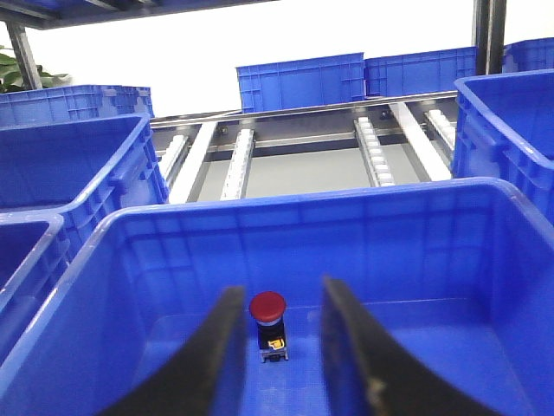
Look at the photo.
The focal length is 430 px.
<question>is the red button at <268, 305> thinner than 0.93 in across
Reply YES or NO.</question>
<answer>NO</answer>
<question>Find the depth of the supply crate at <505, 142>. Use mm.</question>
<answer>542</answer>
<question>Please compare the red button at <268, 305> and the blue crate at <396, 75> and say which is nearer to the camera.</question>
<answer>red button</answer>
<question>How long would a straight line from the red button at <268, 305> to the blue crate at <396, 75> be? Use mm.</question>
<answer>1594</answer>
